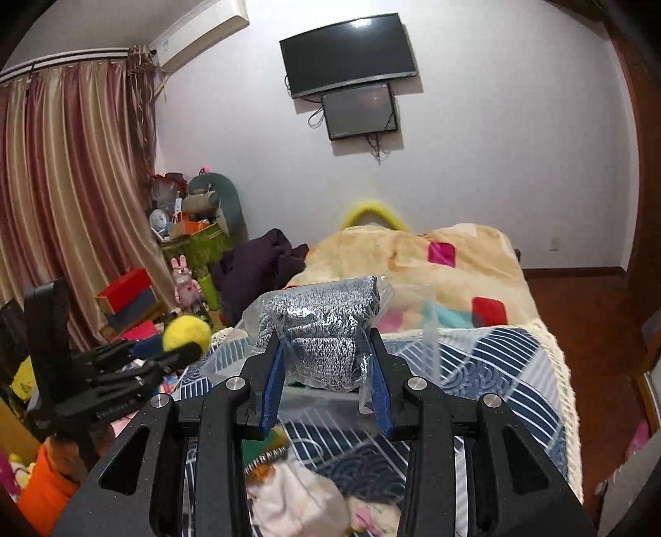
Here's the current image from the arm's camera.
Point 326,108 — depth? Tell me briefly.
Around 121.6 cm.
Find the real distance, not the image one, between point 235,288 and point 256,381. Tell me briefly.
I'd say 73.4 cm.
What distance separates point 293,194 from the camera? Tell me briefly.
The depth is 162.5 cm.
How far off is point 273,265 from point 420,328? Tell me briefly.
approx 55.6 cm
